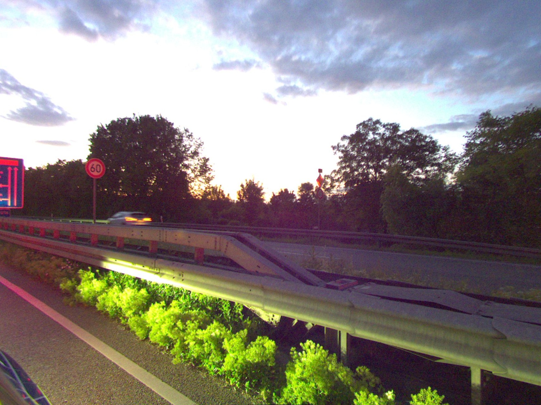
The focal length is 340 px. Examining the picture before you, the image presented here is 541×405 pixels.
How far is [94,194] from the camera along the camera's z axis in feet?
140

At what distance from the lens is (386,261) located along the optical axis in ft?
37.4

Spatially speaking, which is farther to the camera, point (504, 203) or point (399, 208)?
point (399, 208)

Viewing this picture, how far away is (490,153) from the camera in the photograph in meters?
16.4

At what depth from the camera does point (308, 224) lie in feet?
115

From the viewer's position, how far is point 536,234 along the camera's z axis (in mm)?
15435

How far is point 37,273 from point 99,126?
3538 centimetres

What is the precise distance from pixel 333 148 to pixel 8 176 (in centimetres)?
2711

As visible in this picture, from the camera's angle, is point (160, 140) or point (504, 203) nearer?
point (504, 203)

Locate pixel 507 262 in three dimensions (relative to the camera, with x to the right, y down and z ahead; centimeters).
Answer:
(827, 204, 1154)

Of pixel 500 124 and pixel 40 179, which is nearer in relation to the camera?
pixel 500 124

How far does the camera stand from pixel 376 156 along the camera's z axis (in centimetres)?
3443

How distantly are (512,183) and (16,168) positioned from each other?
28.9m

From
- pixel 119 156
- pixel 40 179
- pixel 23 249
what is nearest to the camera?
pixel 23 249

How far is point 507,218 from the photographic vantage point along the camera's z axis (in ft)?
50.1

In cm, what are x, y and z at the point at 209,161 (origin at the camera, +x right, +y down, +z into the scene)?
(-669, -443, 3732)

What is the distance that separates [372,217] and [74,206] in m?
43.7

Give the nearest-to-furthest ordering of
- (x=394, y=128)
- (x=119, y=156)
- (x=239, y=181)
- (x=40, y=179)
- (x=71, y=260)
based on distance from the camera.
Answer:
1. (x=71, y=260)
2. (x=394, y=128)
3. (x=119, y=156)
4. (x=239, y=181)
5. (x=40, y=179)

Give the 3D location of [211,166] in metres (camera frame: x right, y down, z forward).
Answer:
(-6.46, -3.82, 37.05)

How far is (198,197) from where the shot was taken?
40.0 metres

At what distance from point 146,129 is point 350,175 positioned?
2106 cm

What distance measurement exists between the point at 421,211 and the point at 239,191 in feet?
86.4

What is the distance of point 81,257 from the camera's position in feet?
21.9
